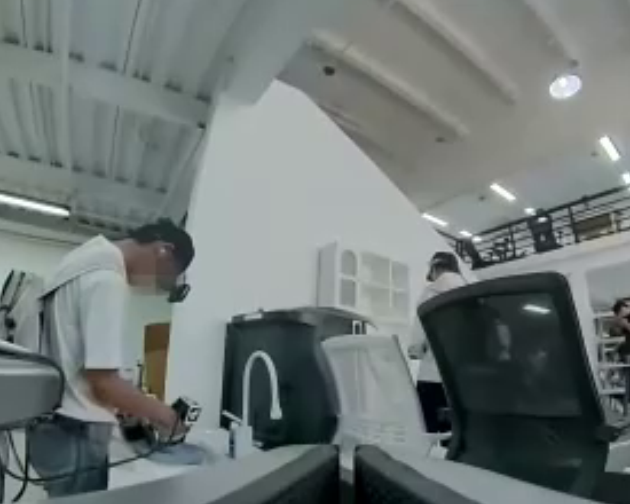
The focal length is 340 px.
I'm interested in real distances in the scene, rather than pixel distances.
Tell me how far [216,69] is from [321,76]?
405.2 centimetres

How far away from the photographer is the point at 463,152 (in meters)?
6.498

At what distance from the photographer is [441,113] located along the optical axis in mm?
6177

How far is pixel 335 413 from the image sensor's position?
1.316 metres

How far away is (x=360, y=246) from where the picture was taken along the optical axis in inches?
133.30

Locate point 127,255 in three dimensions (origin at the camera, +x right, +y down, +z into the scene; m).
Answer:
(-0.591, 0.004, 1.036)

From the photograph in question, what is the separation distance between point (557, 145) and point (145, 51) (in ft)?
19.515

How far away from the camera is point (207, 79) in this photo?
226.9cm

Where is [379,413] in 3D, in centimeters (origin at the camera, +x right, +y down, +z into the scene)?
(21.5, 55.4, 109.9)

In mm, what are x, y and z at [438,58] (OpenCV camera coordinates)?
(2044, -3349, 5360)

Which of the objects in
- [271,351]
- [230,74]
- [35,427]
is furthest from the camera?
[230,74]

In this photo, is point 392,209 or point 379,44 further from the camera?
point 379,44

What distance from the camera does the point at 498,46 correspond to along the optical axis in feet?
15.826

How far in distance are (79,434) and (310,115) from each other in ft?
11.504

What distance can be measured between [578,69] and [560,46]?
480mm

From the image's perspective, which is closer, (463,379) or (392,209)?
(463,379)

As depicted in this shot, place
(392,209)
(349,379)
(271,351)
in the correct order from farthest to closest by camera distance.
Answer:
(392,209) > (271,351) > (349,379)

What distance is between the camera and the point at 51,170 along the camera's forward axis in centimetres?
332.4

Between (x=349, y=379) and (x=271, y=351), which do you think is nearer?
(x=349, y=379)

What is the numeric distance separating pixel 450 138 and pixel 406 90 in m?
1.614

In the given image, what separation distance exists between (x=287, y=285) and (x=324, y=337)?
1474mm

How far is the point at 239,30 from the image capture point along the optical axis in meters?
1.861

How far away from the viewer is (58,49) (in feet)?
6.324
